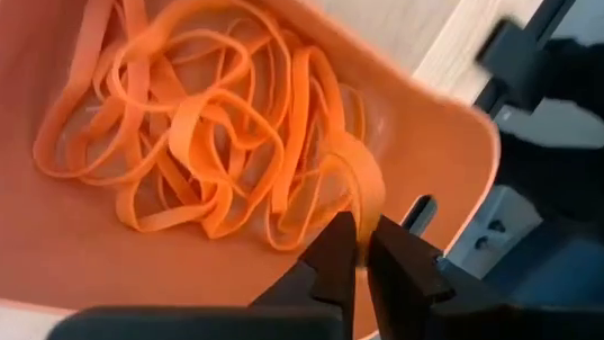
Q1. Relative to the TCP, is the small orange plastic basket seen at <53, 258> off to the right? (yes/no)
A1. no

